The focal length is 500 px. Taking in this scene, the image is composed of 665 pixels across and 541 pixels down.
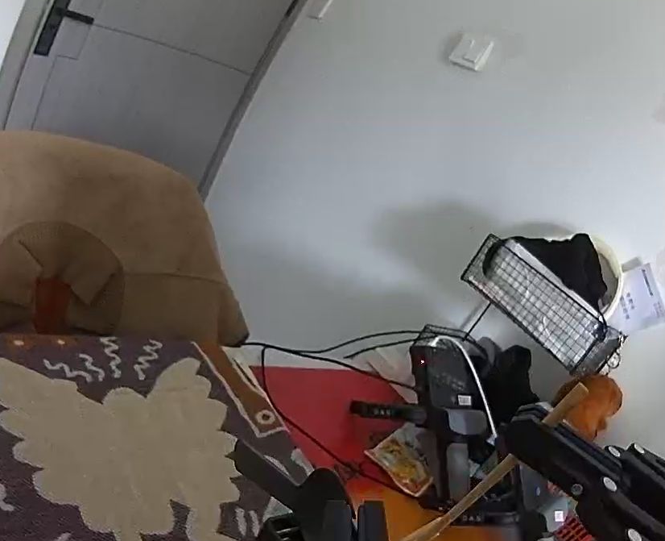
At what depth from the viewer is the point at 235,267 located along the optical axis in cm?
162.2

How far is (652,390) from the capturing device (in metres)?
0.673

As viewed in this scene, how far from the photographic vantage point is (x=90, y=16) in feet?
4.161

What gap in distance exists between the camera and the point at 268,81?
1682 millimetres

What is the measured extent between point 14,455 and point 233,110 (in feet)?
5.230

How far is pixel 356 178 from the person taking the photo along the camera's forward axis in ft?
4.169

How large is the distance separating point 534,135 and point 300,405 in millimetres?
698

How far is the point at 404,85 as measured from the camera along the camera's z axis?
1.198m

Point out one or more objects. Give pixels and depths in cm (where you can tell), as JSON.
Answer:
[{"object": "patterned cloth", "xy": [42, 472], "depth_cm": 34.6}, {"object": "red mat", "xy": [324, 397], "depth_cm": 66.6}, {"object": "wire basket", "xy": [549, 301]}, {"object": "brown covered chair", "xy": [66, 252], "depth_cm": 63.3}]

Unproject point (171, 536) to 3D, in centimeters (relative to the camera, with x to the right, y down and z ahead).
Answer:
(-13.9, 21.5, 35.6)

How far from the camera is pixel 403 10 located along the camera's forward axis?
1.248m

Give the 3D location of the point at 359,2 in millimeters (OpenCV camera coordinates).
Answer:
(73, -851, 1392)

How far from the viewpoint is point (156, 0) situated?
1.357 m

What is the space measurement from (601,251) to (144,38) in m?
1.440

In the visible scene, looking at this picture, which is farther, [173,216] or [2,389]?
[173,216]

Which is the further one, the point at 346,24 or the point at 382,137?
the point at 346,24

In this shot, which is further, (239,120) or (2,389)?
(239,120)

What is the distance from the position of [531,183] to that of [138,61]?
4.128 ft
